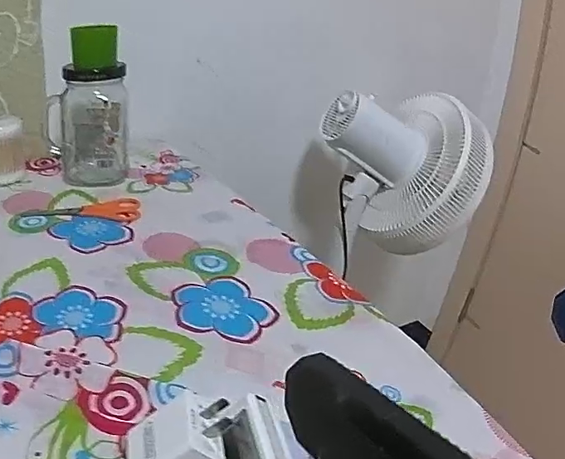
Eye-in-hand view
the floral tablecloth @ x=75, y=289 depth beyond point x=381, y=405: 12.4 inches
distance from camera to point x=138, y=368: 12.7 inches
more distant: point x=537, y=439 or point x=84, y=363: Point x=537, y=439
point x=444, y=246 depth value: 54.0 inches
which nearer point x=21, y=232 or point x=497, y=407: Point x=21, y=232
